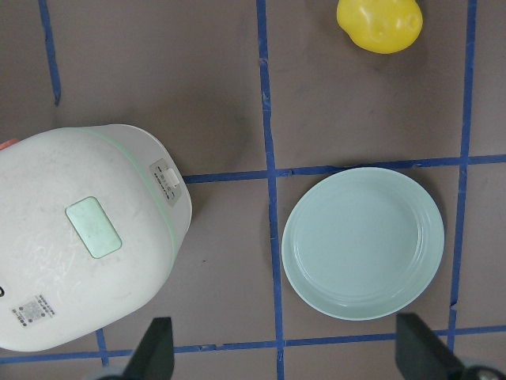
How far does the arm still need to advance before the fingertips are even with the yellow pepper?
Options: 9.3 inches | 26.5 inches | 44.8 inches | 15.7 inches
9.3 inches
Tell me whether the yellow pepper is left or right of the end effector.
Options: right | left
right
